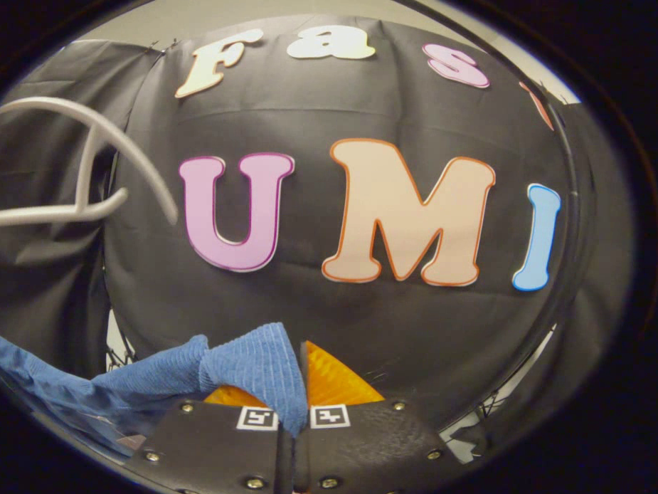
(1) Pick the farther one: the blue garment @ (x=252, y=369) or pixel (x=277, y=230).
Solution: Pixel (x=277, y=230)
